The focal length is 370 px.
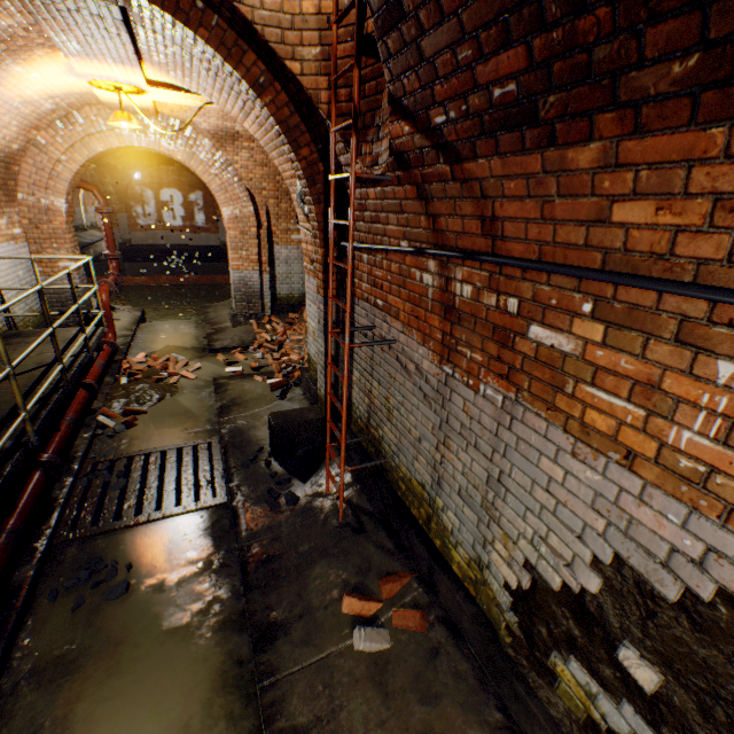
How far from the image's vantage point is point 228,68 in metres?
3.16

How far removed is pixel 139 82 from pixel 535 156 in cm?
629

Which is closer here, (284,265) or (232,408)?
(232,408)

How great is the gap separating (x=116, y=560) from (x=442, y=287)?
12.7ft

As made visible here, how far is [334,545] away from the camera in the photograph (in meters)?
3.50

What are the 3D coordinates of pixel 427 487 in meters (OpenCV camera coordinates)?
(0.50, 1.00, 3.03)

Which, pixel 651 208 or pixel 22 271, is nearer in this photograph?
pixel 651 208

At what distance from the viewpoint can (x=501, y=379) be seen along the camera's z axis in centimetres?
208

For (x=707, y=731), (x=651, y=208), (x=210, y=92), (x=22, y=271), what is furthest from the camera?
(x=22, y=271)

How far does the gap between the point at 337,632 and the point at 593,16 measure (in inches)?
145

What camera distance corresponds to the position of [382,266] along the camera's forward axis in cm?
320

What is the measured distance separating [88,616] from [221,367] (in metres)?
5.26

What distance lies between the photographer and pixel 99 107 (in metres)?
7.04

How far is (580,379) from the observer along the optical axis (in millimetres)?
1628

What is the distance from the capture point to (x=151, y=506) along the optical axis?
4117mm

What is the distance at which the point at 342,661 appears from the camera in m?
2.67

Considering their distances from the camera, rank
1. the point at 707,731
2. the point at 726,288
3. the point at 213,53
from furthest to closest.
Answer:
1. the point at 213,53
2. the point at 707,731
3. the point at 726,288

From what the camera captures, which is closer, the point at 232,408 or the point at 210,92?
the point at 210,92

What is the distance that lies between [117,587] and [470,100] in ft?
14.5

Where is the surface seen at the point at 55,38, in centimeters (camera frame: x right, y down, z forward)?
(-335, -353, 395)

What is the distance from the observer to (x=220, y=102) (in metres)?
4.98

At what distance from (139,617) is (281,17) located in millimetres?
4890

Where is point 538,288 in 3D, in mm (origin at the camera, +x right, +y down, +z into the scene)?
(813, -372, 1739)
